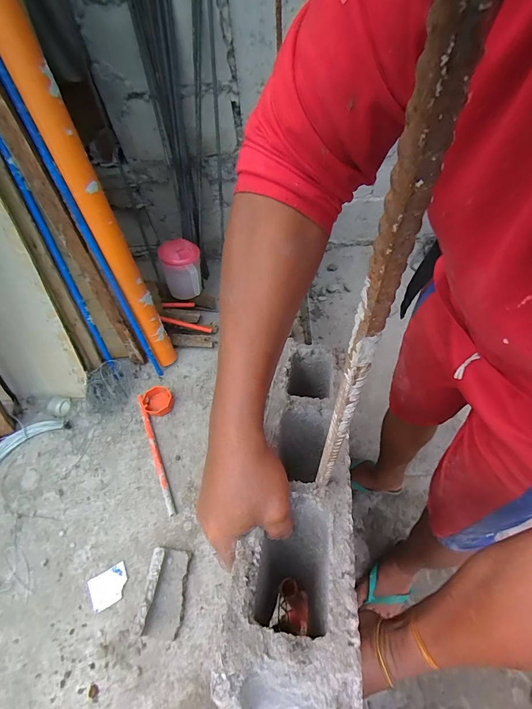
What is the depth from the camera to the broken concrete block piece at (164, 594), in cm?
89.1
